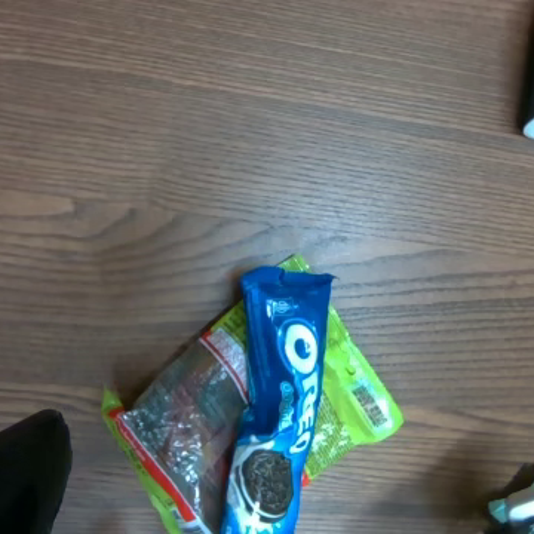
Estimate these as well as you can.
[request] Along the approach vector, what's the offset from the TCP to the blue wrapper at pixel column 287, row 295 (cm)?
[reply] 18 centimeters.
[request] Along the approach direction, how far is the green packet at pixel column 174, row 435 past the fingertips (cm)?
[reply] 15 centimeters.
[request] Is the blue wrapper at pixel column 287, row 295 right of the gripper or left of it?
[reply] Left.
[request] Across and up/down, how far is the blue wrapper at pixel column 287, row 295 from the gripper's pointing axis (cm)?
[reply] 2 centimeters left, 7 centimeters down.
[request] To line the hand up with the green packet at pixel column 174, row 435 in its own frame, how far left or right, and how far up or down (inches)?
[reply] 3 inches left, 6 inches down.
